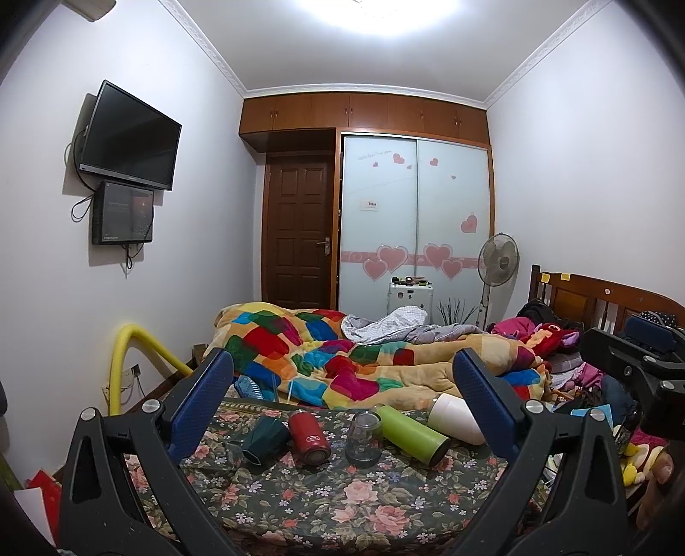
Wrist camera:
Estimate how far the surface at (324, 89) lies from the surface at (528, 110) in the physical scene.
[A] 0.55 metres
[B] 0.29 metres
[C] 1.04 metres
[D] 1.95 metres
D

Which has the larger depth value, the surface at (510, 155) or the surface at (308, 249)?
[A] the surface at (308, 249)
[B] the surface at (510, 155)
A

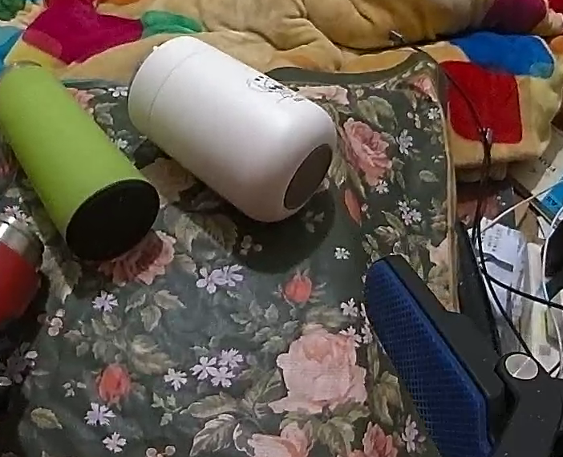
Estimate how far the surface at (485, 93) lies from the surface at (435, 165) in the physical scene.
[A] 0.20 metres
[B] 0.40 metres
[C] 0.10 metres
A

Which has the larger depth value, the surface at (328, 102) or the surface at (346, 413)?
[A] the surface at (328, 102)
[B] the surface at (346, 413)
A

